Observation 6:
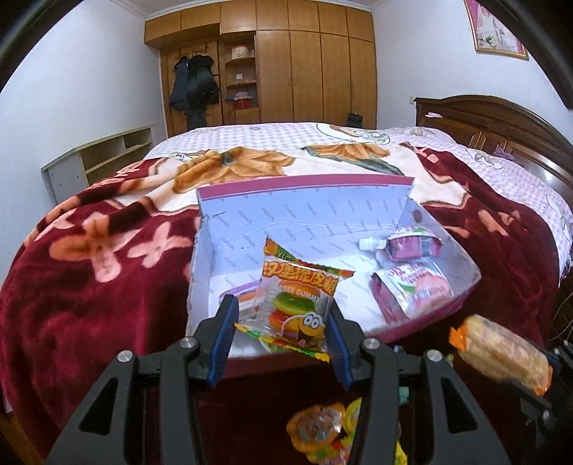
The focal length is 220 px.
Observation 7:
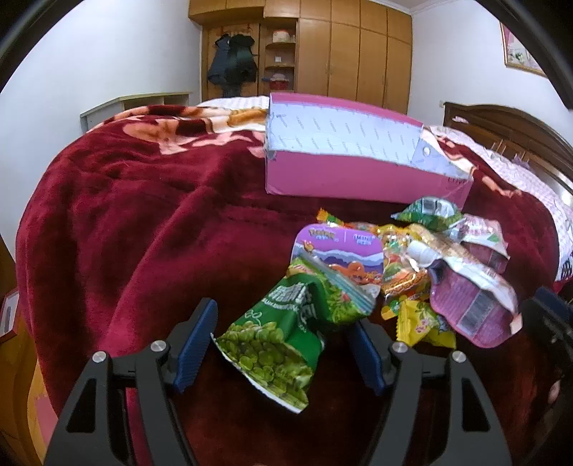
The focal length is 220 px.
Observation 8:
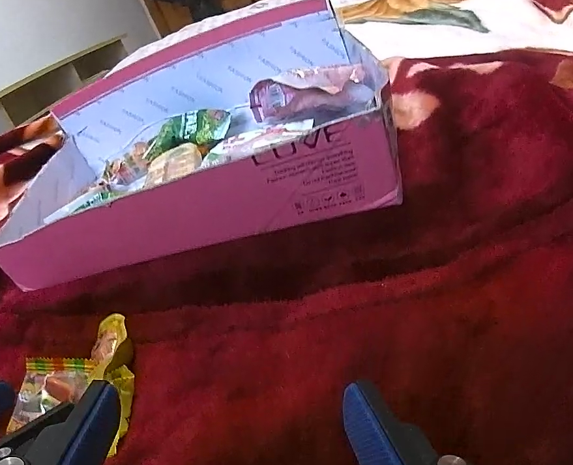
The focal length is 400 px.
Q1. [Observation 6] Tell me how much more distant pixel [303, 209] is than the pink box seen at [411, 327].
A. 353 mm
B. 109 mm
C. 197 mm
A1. B.

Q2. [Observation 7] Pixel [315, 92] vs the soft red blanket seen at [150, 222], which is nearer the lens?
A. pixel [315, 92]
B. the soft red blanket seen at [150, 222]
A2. B.

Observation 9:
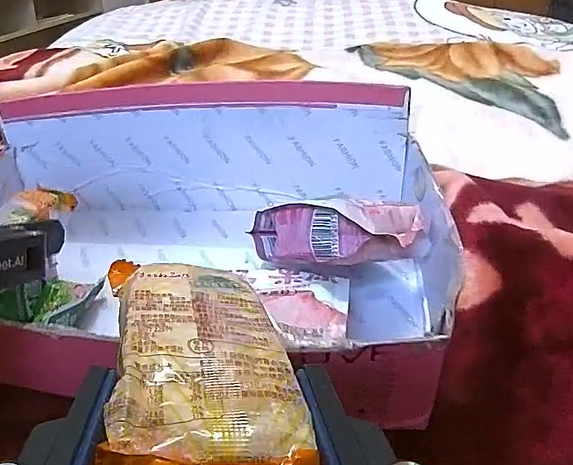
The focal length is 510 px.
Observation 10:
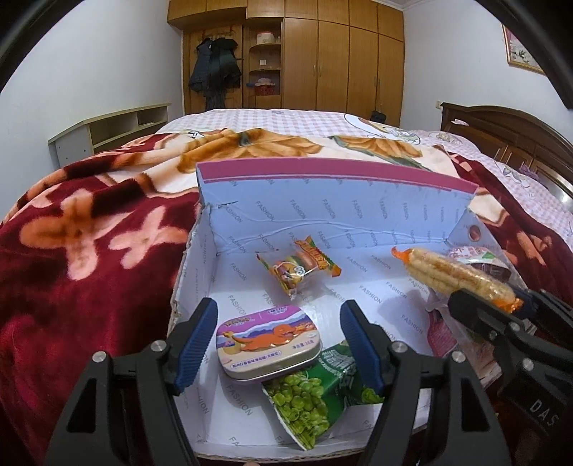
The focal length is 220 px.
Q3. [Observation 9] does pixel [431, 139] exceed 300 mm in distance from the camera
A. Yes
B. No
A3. A.

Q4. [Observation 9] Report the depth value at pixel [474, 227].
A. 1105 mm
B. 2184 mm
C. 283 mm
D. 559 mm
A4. C.

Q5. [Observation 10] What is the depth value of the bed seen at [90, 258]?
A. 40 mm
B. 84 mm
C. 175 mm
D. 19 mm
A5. C.

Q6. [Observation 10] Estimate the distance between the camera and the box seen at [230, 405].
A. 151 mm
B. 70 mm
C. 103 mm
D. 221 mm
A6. C.

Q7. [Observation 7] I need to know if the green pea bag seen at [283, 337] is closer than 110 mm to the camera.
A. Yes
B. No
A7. A.

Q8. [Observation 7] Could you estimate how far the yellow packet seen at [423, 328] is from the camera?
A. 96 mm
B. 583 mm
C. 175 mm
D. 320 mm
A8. A.

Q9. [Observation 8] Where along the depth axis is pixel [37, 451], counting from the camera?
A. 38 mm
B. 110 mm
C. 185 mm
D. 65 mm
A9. D.

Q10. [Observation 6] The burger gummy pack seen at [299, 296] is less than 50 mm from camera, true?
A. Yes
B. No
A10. B.

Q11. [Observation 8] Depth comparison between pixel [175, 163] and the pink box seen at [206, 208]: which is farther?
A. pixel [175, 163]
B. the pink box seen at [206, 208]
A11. A.

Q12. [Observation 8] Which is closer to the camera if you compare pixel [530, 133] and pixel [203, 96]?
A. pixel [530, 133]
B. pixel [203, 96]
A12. A.

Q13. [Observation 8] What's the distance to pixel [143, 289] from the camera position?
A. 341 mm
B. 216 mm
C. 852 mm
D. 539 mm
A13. B.

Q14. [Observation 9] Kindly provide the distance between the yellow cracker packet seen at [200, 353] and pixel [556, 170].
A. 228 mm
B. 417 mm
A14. B.

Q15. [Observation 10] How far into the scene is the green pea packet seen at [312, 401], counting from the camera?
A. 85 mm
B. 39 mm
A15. A.

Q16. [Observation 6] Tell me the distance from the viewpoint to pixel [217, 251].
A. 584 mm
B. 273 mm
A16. B.

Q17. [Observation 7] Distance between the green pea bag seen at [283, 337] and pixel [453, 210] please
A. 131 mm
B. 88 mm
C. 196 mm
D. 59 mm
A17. C.

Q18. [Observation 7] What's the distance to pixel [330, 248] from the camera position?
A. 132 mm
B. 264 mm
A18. A.

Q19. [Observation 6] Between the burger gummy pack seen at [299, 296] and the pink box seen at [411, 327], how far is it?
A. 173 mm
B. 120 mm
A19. B.

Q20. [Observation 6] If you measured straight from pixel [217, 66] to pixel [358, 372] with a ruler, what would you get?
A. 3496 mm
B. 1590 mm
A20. A.

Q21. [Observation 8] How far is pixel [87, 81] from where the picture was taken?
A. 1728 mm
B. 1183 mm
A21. A.

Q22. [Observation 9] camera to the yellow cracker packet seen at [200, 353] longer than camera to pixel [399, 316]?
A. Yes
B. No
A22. B.

